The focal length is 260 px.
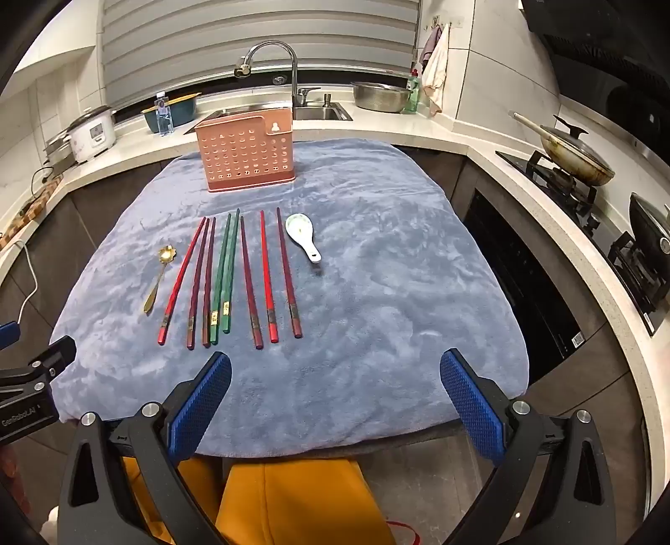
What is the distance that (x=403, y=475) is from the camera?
0.71m

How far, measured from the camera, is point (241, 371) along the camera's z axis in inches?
9.10

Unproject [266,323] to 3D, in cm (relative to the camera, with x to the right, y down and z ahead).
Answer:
(-7.5, 4.5, 27.0)

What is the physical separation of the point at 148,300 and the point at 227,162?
30.1 centimetres

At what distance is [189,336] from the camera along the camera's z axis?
0.25m

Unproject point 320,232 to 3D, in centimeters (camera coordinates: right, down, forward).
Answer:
(-2.4, -7.3, 37.6)

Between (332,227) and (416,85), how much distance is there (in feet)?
3.46

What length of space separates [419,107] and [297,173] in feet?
2.91

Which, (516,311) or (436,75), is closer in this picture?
(516,311)

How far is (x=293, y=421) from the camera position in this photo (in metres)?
0.21

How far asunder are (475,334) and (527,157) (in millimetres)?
1016

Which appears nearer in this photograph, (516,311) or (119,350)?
(119,350)

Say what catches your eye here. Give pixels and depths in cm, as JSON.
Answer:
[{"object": "blue cloth", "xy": [398, 294], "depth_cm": 30.3}]

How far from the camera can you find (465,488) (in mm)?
653

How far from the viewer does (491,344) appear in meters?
0.26

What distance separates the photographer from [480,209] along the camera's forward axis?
73.2cm

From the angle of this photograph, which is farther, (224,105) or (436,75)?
(224,105)

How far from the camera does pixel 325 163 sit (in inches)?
21.58
